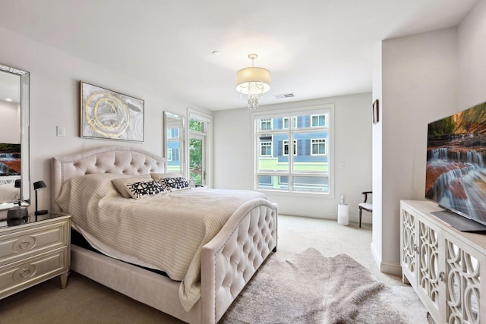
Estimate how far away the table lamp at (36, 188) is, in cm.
204.1
